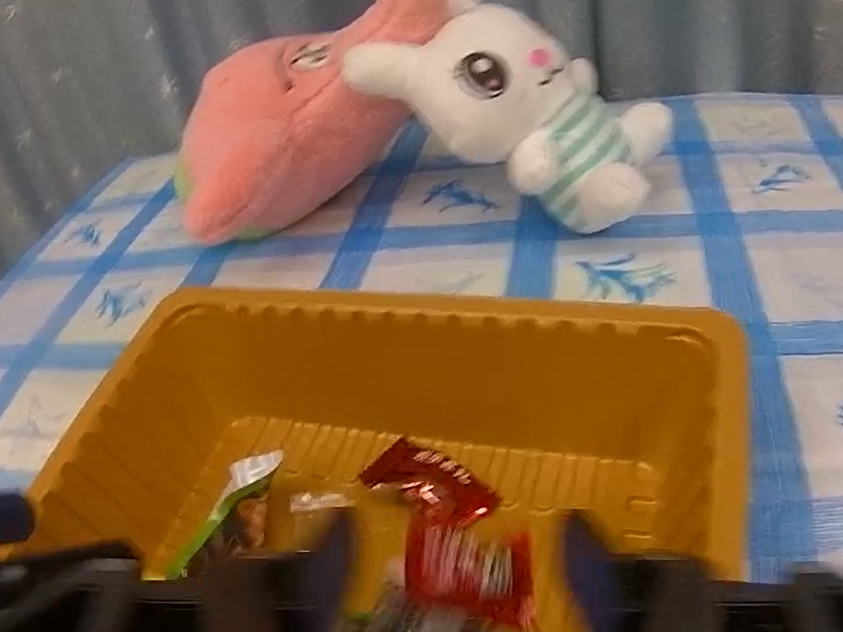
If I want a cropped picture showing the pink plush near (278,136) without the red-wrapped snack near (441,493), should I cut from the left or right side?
Right
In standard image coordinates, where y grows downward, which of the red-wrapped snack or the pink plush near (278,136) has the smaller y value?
The pink plush
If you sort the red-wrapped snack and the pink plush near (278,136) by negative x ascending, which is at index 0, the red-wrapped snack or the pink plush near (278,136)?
The red-wrapped snack
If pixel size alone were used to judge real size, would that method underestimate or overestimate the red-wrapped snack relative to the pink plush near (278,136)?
Overestimate
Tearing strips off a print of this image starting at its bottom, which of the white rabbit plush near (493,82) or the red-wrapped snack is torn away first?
The red-wrapped snack
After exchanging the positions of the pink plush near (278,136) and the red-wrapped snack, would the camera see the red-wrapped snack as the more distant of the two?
Yes
